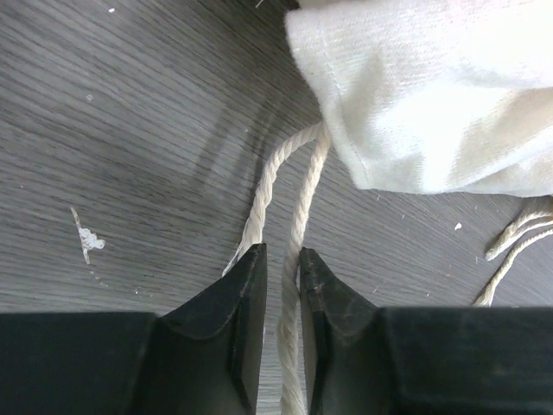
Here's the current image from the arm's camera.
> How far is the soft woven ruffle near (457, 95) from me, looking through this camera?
89 mm from the camera.
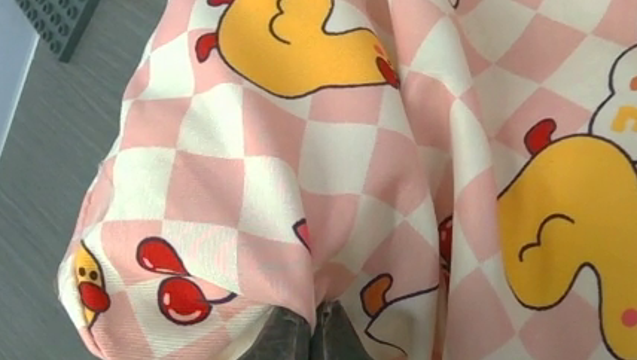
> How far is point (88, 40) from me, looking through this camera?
516 mm from the camera.
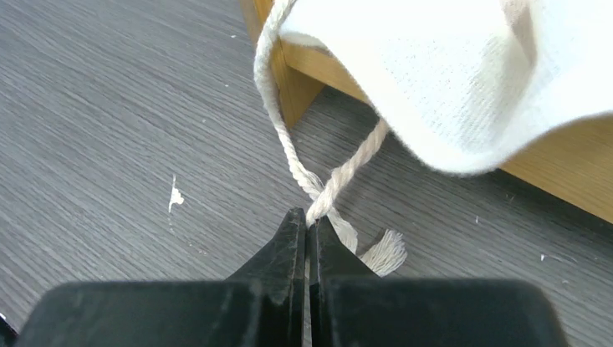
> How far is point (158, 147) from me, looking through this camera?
228 mm from the camera.
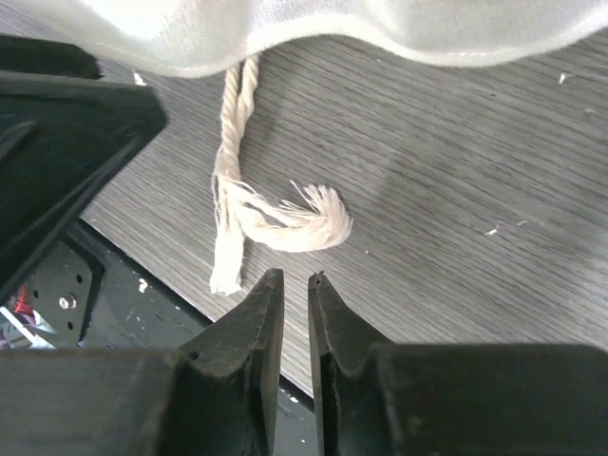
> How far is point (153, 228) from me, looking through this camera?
238 mm from the camera.
